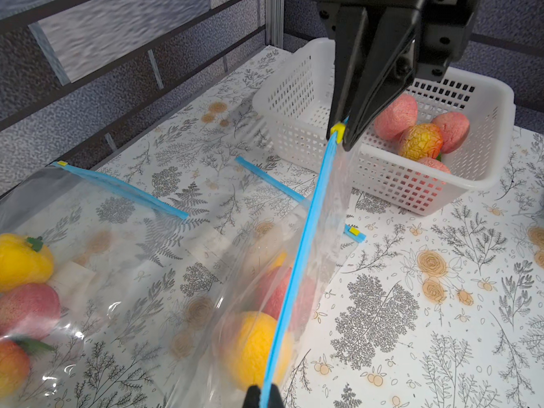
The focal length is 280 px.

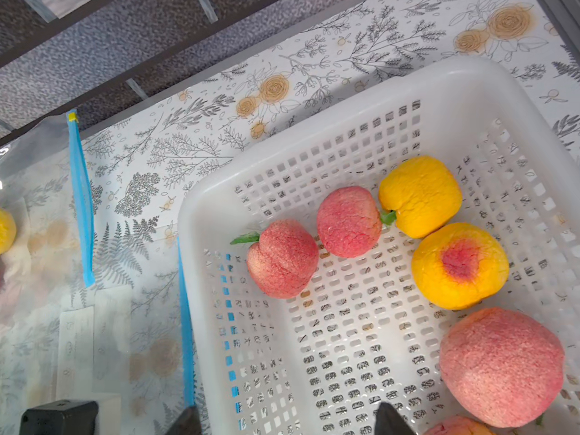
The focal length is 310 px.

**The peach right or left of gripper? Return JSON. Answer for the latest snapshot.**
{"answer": "right"}

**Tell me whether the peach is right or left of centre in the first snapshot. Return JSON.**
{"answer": "left"}

